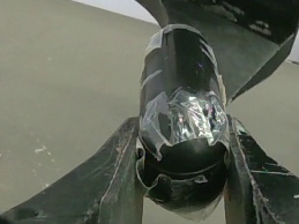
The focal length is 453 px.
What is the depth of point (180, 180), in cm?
11.1
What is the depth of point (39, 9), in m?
0.73
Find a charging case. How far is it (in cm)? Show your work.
Position in the image: (178, 77)
Edges: (139, 119), (226, 119)
Size in the image = 226 - 139 = 87 px
Real size ~ 2.3 cm
Distance from the camera = focal length * real size / size in the image = 453 * 2.3 / 87 = 12.0 cm
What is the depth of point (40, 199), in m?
0.08
